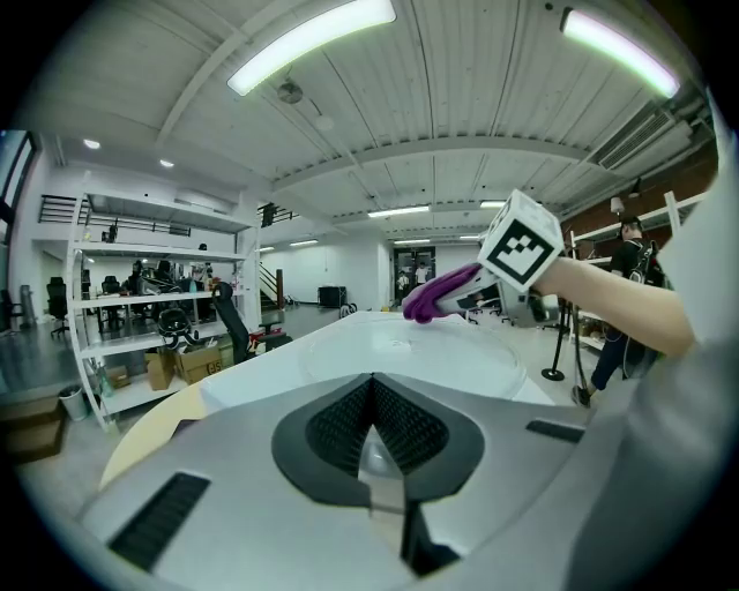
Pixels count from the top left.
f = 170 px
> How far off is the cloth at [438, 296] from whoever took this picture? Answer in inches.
Roughly 11 in.
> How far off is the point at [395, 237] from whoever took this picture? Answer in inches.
Roughly 198 in.
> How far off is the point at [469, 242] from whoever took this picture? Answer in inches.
Roughly 190 in.
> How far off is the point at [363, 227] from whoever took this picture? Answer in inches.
Roughly 190 in.
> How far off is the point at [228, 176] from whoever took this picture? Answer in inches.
Roughly 73 in.
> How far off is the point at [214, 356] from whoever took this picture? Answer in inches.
Roughly 55 in.
